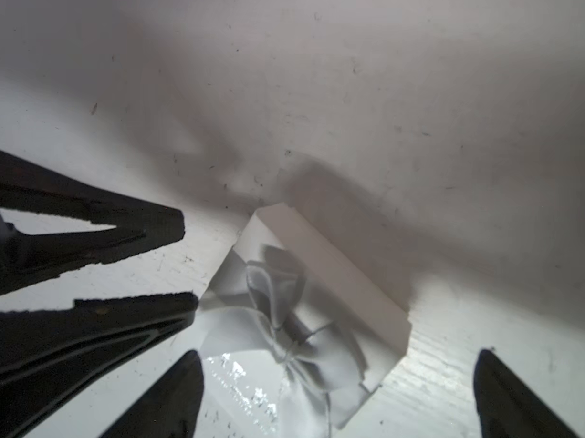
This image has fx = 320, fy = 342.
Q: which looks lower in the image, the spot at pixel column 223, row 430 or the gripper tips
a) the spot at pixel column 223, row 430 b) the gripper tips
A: a
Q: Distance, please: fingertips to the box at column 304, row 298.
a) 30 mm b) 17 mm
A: a
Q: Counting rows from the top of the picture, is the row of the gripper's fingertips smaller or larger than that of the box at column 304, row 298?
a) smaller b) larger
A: b
